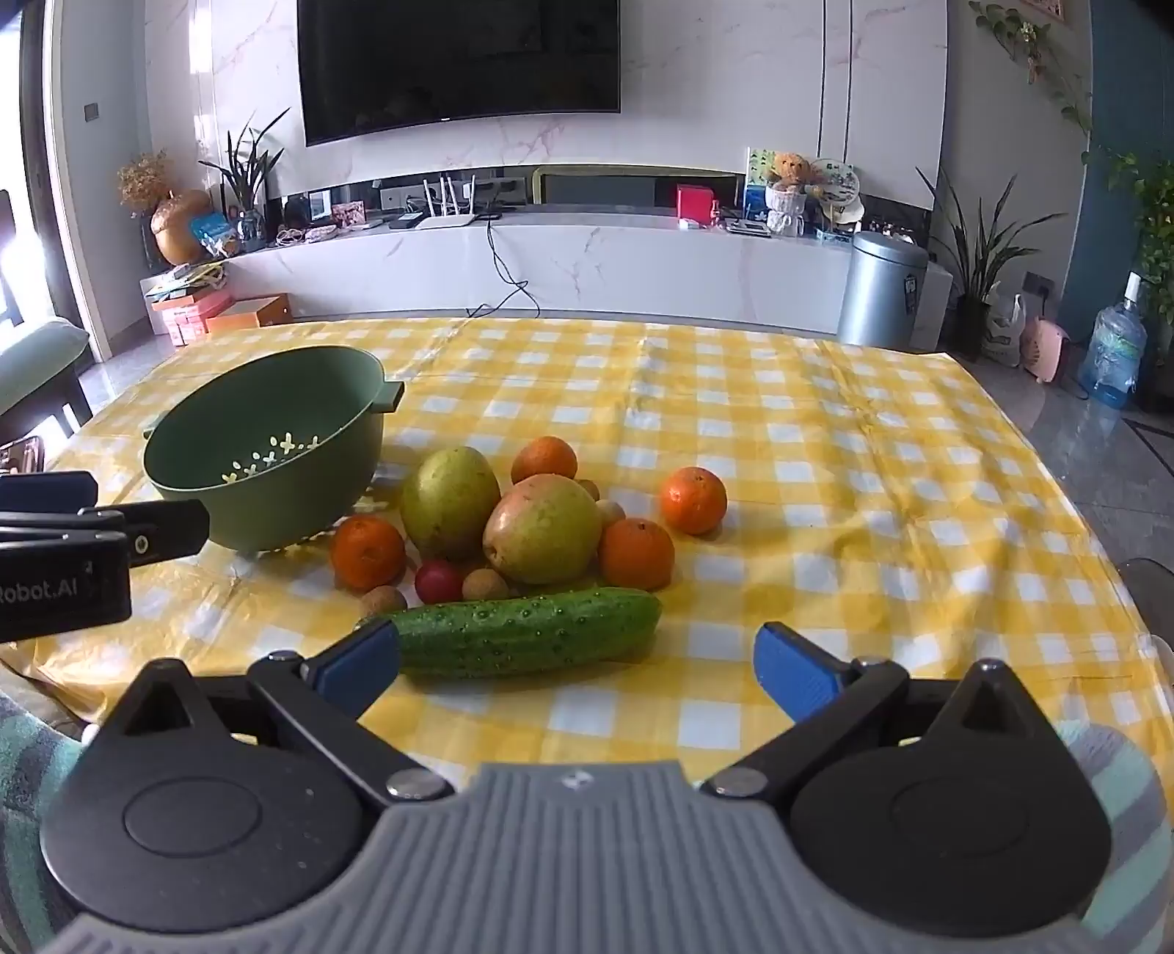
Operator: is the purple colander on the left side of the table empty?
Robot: the colander is green, not purple
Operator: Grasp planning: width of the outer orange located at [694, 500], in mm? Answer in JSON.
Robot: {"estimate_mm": 46}
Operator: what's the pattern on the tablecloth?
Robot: yellow and white checks
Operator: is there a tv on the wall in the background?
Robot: yes, there's a big black tv on the wall.
